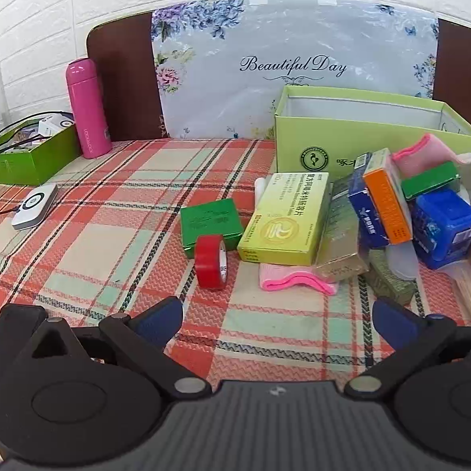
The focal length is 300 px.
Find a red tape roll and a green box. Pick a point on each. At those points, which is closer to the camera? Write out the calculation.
Red tape roll: at (211, 259), depth ≈ 22.7 cm
Green box: at (213, 218), depth ≈ 29.2 cm
Depths: 22.7 < 29.2
Answer: red tape roll
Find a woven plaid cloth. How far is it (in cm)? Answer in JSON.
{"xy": [106, 252], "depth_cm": 27.7}
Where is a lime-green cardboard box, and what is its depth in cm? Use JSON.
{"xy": [324, 128], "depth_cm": 32.5}
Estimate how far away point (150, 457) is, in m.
0.04
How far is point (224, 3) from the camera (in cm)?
37.0
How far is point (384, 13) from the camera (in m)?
0.35
